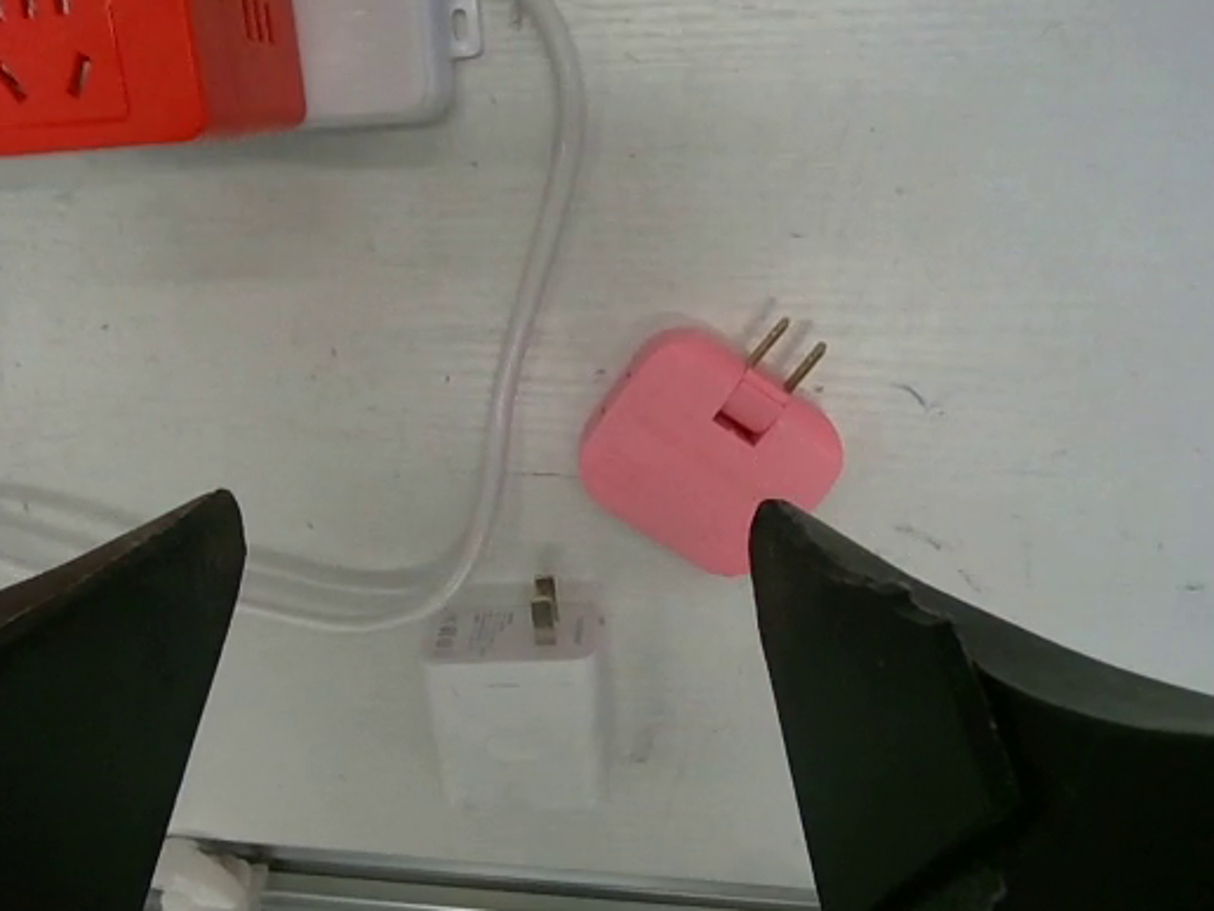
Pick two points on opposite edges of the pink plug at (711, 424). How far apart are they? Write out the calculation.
True size ≈ 6.6 cm
Endpoints: (632, 367), (818, 502)
Size in the image = √((818 − 632)² + (502 − 367)²) = 230 px
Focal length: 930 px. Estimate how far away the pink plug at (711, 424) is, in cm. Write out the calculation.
Depth = focal length × true size / size in the image = 930 × 6.6 / 230 = 26.7 cm
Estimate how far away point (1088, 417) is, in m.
0.264
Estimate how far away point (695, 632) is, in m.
0.298
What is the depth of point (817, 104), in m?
0.242
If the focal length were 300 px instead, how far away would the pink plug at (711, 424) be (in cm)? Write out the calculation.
Depth = focal length × true size / size in the image = 300 × 6.6 / 230 = 8.6 cm
